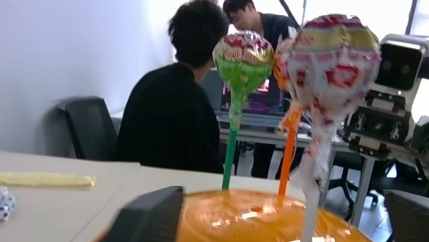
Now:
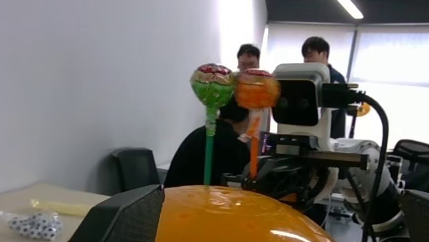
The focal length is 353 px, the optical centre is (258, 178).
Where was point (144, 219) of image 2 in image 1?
on the gripper
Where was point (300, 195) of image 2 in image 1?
moved
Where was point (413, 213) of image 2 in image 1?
on the gripper
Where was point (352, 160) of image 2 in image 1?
moved
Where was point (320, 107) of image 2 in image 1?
moved
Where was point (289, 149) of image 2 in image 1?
moved
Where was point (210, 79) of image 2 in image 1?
moved
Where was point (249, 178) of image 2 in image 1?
moved
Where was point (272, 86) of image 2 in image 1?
moved
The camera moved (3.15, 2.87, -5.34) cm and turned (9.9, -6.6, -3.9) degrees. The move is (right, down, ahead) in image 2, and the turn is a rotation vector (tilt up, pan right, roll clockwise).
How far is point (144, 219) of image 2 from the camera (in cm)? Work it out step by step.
Same point in image 1: it moves with the camera, so can't triangulate
Estimated depth ≈ 8.6 cm
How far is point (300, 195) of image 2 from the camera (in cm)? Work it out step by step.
Same point in image 1: it moved, so can't triangulate
Estimated depth ≈ 27.6 cm
